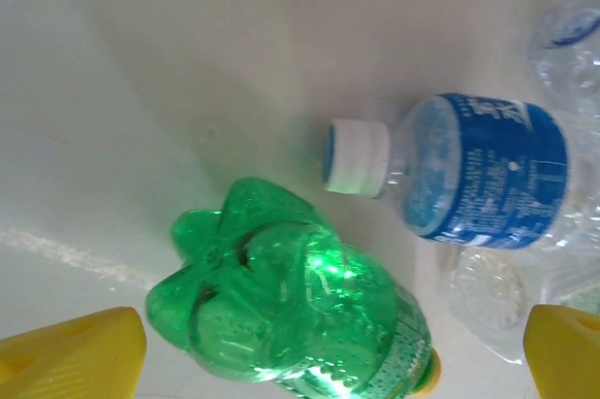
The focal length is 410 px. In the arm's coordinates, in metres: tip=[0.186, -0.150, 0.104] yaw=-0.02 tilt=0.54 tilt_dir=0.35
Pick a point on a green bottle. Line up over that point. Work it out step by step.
Green bottle: at (291, 317)
Spot straight below the gripper: (286, 276)
Offset right in the image: about 0.000 m
Offset up in the image: about -0.011 m
Image right, in the arm's axes = (cos(yaw), sin(yaw)) = (cos(-0.02), sin(-0.02)) = (1.000, -0.020)
Image up, in the arm's axes = (-sin(yaw), cos(yaw)) = (0.020, 1.000)
Move = offset right * image right + offset up * image up = 0.000 * (1.000, -0.020) + (-0.011) * (0.020, 1.000) = (0.000, -0.011) m
New position = tip + move = (0.186, -0.150) + (0.000, -0.011) = (0.186, -0.161) m
Length of the move = sqrt(0.000^2 + (-0.011)^2) = 0.011 m
Lined up before moving (within 0.02 m)? 0.011 < 0.02, so yes
